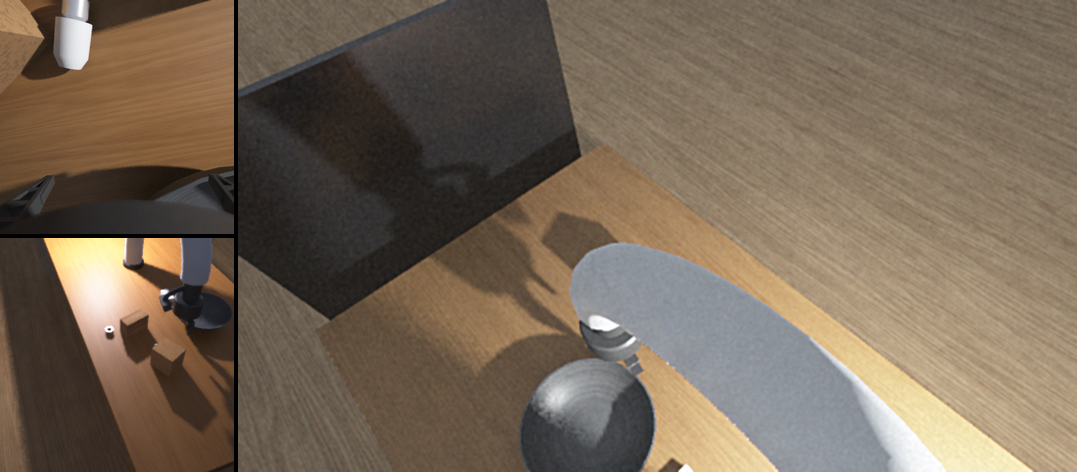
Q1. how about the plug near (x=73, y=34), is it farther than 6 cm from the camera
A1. yes

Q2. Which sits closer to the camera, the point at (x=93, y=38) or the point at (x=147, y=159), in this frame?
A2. The point at (x=93, y=38).

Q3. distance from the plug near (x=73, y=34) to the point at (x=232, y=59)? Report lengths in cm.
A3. About 10.5 cm.

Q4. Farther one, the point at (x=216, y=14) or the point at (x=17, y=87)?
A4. It would be the point at (x=17, y=87).

